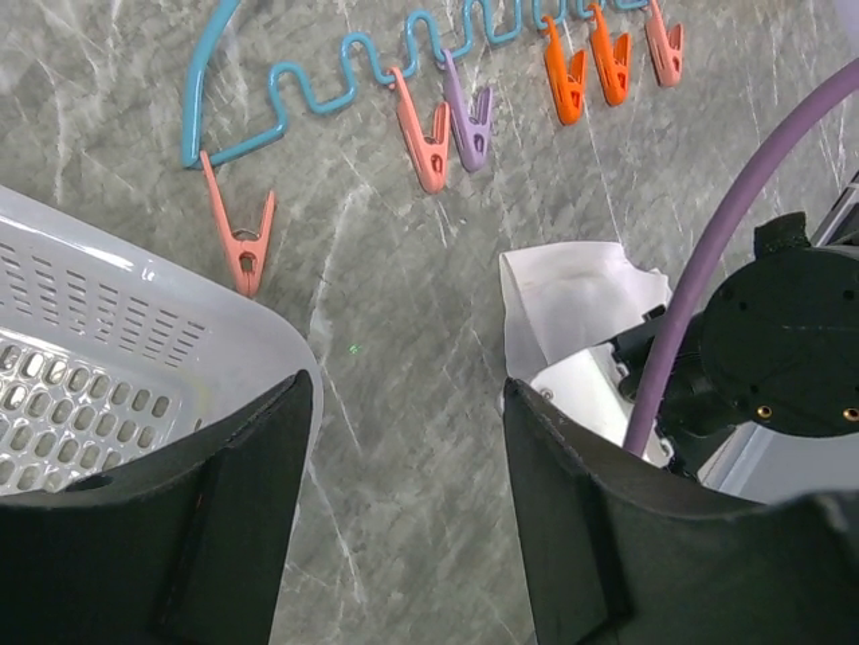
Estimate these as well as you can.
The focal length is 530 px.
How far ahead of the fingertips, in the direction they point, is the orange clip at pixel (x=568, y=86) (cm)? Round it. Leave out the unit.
30
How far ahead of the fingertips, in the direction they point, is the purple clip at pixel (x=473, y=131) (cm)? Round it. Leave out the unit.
24
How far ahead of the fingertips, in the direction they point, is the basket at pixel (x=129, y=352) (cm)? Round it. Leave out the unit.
6
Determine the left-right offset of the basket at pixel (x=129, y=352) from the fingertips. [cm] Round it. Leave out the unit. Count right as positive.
-13
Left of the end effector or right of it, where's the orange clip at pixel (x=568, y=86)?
right
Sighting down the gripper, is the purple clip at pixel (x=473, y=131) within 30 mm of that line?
no
